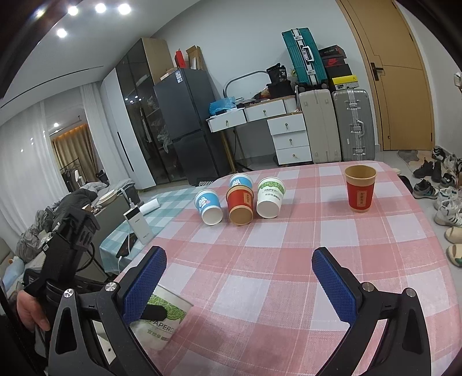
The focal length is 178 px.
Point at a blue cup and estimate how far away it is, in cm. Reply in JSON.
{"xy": [208, 207], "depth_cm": 43.7}
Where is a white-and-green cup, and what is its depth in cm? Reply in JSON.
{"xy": [270, 197], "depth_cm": 39.0}
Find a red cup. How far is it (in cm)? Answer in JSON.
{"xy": [240, 205], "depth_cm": 39.7}
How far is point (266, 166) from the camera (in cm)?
211.9
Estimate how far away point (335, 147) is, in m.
1.431
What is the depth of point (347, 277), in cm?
7.5
